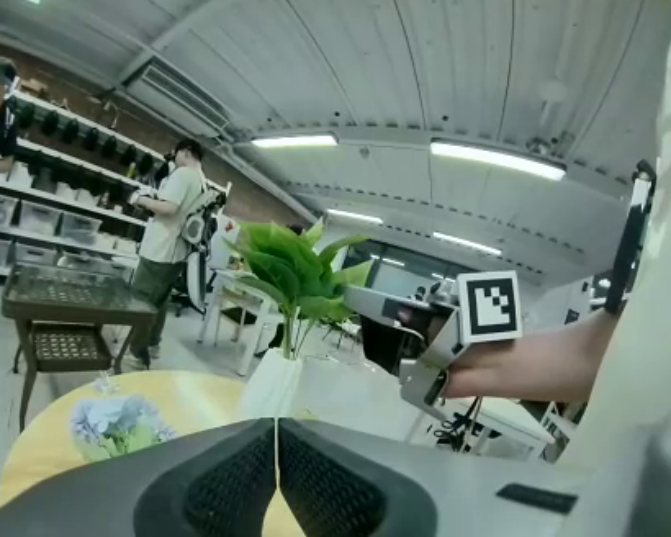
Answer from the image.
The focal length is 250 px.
<question>Depth difference? the spot at pixel (120, 89) vs. the spot at pixel (51, 254).
A: 3.5 ft
B: 13.1 ft
C: 6.7 ft
D: 1.8 ft</question>
<answer>D</answer>
<question>how far away is the spot at pixel (215, 179) from the camera in this shot
A: 12.2 ft
B: 21.2 ft</question>
<answer>A</answer>
<question>From the spot at pixel (215, 179), how far is the spot at pixel (429, 256)?
A: 29.4 ft
B: 59.6 ft
C: 14.5 ft</question>
<answer>C</answer>
<question>Looking at this photo, what's the depth of the spot at pixel (205, 113)?
A: 4.3 ft
B: 8.5 ft</question>
<answer>B</answer>
<question>How far away from the viewer does the spot at pixel (185, 89) sit?
A: 12.6 ft
B: 7.2 ft
C: 4.1 ft
D: 22.2 ft</question>
<answer>B</answer>
